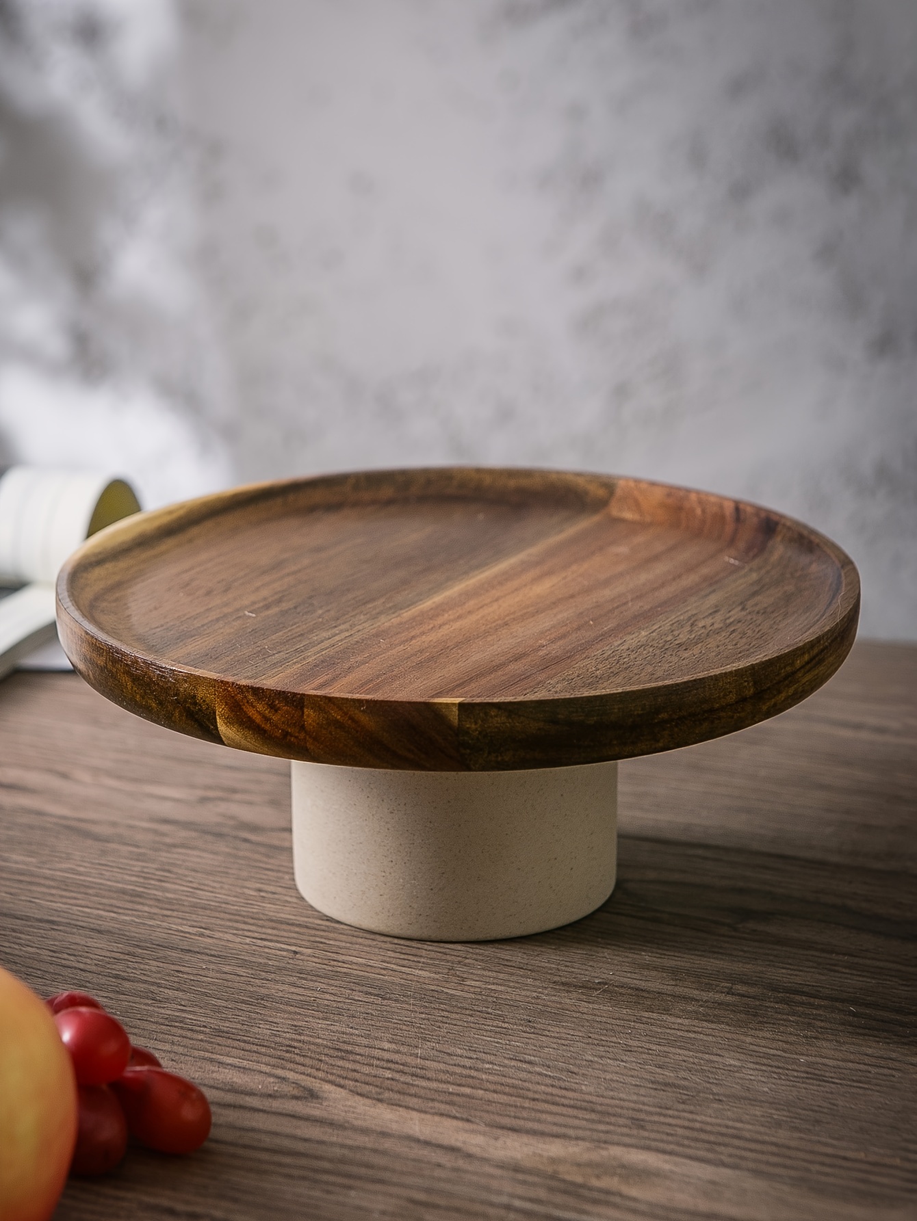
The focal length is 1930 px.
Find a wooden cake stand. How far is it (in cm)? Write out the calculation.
Location: (454, 663)
Edge pixels: (76, 663), (839, 663)
Span in pixels = 839 - 76 = 763 px
Real span ≈ 25.8 cm
Distance = focal length · real span / span in pixels = 1930 · 25.8 / 763 = 65.3 cm
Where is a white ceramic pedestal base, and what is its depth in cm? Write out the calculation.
Location: (456, 847)
Edge pixels: (294, 847), (614, 847)
Span in pixels = 614 - 294 = 320 px
Real span ≈ 10.9 cm
Distance = focal length · real span / span in pixels = 1930 · 10.9 / 320 = 65.7 cm
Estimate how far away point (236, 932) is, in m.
0.68
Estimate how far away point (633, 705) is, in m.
0.56
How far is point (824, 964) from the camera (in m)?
0.66
